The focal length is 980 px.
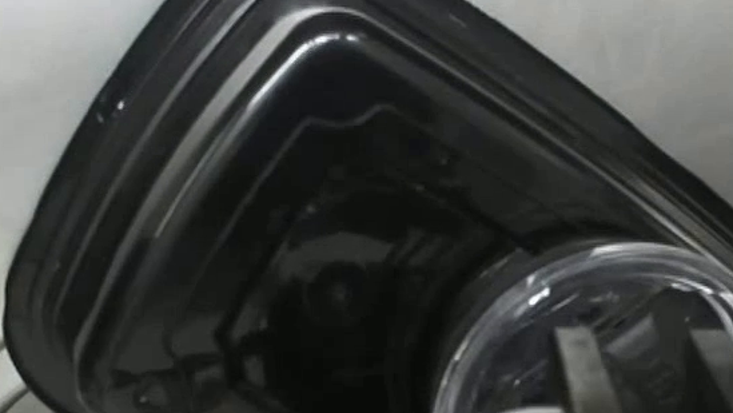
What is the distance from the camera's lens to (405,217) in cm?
22.7

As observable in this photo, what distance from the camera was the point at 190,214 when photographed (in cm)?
23.1

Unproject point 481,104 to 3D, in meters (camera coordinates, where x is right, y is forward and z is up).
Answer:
(0.027, 0.231, 0.024)

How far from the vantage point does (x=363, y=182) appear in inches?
9.18

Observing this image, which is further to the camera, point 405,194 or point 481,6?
point 481,6

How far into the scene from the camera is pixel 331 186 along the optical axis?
0.23m

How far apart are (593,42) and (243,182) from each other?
10.8 cm

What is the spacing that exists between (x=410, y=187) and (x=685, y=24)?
0.347ft

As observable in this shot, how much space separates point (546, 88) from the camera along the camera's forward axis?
25.3cm

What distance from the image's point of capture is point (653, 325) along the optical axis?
224 millimetres

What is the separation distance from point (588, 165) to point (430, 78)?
0.04m

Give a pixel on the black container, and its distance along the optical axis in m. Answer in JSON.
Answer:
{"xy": [339, 246], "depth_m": 0.235}

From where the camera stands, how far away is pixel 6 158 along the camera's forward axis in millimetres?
246

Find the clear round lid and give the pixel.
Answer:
[525, 350]

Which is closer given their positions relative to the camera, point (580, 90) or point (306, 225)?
point (306, 225)

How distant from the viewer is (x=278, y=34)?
23.1 centimetres

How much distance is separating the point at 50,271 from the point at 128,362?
2.9 cm

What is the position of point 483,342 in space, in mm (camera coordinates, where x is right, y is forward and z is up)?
(27, 218, -31)
